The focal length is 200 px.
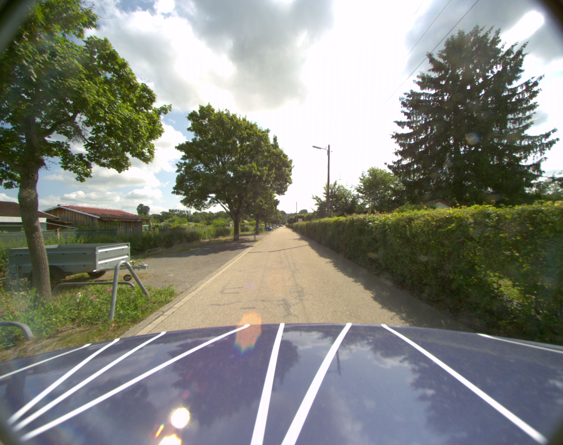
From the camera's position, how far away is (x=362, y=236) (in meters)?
6.89

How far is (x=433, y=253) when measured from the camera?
3.44 m

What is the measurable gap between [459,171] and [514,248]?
1948 centimetres

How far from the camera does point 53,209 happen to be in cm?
1206

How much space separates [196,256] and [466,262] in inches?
429

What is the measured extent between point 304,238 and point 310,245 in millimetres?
7031

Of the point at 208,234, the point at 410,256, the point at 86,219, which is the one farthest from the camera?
the point at 208,234

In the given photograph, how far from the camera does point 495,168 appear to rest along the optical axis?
1464 centimetres

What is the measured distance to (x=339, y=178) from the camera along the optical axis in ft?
70.6

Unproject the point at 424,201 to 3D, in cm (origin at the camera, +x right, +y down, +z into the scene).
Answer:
(1102, -183, 1538)

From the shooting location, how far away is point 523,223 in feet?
7.28

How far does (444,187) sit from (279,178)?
1387 centimetres

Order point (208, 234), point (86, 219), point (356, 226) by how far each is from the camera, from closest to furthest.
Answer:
point (356, 226) → point (86, 219) → point (208, 234)

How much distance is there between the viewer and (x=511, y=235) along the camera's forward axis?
253 centimetres

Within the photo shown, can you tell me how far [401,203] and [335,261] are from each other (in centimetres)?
1396

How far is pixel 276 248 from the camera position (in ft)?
43.9

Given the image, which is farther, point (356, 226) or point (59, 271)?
point (356, 226)

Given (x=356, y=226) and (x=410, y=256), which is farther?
(x=356, y=226)

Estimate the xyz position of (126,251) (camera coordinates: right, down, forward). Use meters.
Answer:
(-4.76, 0.82, 6.02)

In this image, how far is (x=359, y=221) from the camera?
22.9 ft

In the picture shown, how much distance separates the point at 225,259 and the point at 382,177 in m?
17.4

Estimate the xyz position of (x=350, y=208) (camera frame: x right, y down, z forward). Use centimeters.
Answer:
(708, -171, 2058)

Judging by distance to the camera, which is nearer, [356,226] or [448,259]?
[448,259]
